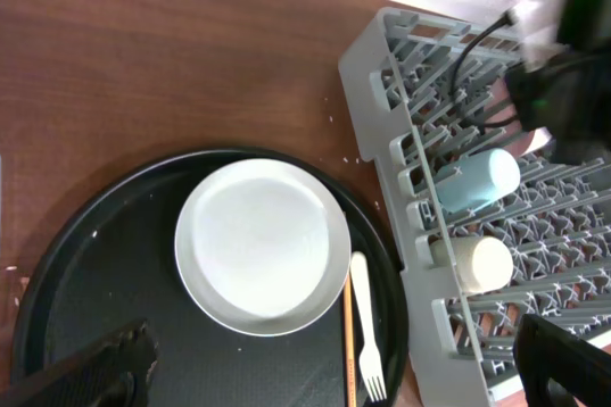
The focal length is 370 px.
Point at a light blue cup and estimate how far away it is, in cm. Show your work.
Location: (478, 180)
Endpoints: (466, 158), (489, 204)
Apparent size = sqrt((489 - 466)**2 + (204 - 158)**2) = 51 px
Physical size ~ 6.5 cm
Distance = focal length * physical size / apparent size = 370 * 6.5 / 51 = 47.2 cm
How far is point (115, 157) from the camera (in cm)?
36.9
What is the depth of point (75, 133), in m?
0.36
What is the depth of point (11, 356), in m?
0.28
